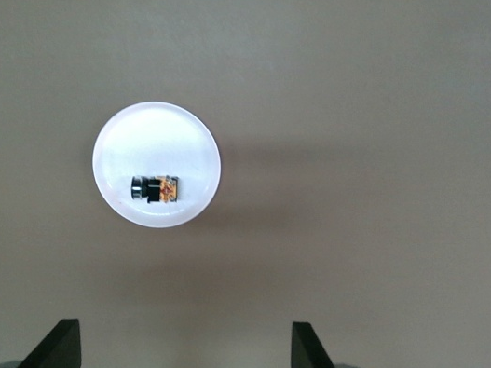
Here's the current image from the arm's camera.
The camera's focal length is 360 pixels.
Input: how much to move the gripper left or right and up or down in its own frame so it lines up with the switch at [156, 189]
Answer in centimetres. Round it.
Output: left 7 and up 3
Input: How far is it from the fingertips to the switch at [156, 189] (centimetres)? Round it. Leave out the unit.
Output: 37
